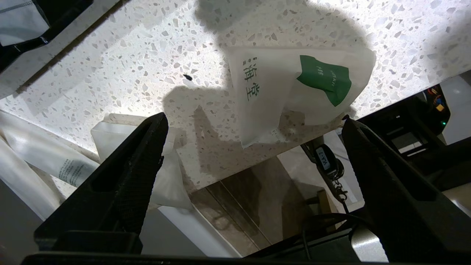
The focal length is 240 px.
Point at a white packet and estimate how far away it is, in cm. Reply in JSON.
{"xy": [308, 80], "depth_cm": 11.7}
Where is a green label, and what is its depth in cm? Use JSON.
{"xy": [324, 76], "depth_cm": 11.7}
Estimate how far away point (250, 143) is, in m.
0.13
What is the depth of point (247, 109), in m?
0.13
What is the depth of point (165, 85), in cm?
17.2
